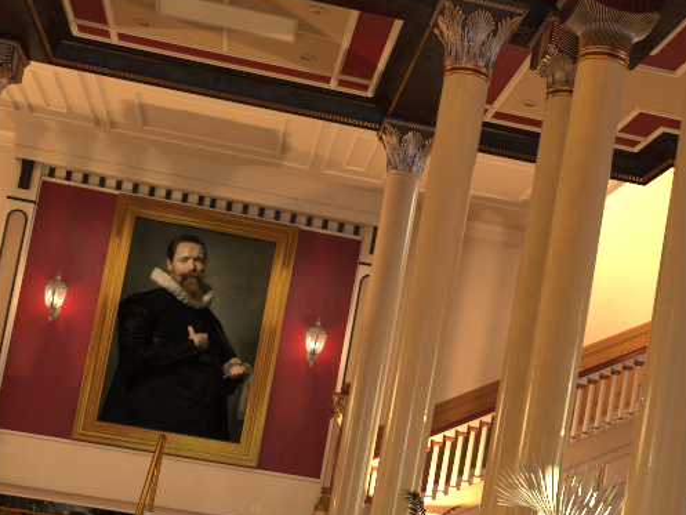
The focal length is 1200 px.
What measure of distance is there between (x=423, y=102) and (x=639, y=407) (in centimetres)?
865

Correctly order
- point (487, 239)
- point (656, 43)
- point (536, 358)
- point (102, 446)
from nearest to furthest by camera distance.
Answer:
point (536, 358)
point (656, 43)
point (102, 446)
point (487, 239)

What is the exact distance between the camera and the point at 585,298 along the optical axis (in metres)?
8.29

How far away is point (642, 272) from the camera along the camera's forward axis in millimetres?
17952

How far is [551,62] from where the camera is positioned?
945 cm

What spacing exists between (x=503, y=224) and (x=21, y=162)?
6.80 metres

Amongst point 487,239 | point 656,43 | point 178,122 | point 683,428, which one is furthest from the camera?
point 487,239

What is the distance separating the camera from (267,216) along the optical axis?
17.3 m

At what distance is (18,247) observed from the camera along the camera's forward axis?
16717 mm

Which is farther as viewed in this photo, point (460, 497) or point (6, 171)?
point (6, 171)

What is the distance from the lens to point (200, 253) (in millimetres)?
17059

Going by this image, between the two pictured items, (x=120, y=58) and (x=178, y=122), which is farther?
(x=178, y=122)

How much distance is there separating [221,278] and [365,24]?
6.68 metres

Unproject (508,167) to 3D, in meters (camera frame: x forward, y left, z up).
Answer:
(14.88, -2.03, 1.09)

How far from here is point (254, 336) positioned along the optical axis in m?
16.9

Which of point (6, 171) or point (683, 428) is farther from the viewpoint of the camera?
point (6, 171)

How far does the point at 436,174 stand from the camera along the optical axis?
9210 millimetres

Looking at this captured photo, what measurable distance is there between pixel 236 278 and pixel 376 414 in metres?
5.50

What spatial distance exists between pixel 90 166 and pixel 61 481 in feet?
14.0

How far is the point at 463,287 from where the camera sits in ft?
57.8

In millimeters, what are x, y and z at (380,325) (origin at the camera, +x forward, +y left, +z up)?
(12138, -396, -689)

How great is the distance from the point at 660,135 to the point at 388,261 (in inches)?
121

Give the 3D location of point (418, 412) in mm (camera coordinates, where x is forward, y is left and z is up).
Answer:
(8821, -584, -1146)
